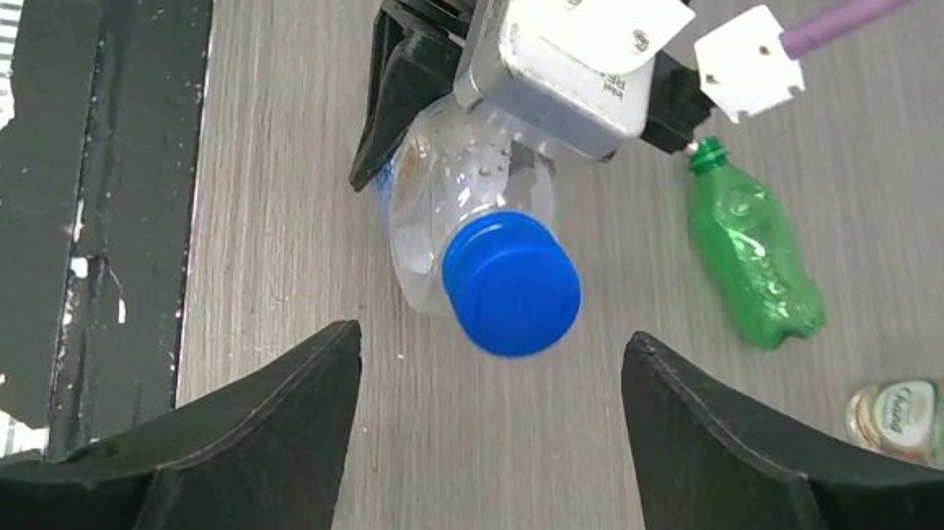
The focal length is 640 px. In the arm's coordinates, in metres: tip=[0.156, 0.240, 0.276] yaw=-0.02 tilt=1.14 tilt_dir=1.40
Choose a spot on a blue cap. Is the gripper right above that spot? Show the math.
Blue cap: pixel (511, 286)
Going straight down, the gripper lands at: (487, 342)
Error right in the image ≈ 0.003 m
Error up in the image ≈ 0.012 m
Image right, in the arm's axes = (cos(yaw), sin(yaw)) = (cos(-0.02), sin(-0.02)) = (1.000, -0.020)
Image up, in the arm's axes = (-sin(yaw), cos(yaw)) = (0.020, 1.000)
Move = error right × image right + error up × image up = 0.003 × (1.000, -0.020) + 0.012 × (0.020, 1.000) = (0.003, 0.012) m
Target = tip + move = (0.156, 0.240) + (0.003, 0.012) = (0.159, 0.252) m
Distance to move = √(0.003² + 0.012²) = 0.012 m
Lined up (within 0.02 m)? 0.012 < 0.02, so yes
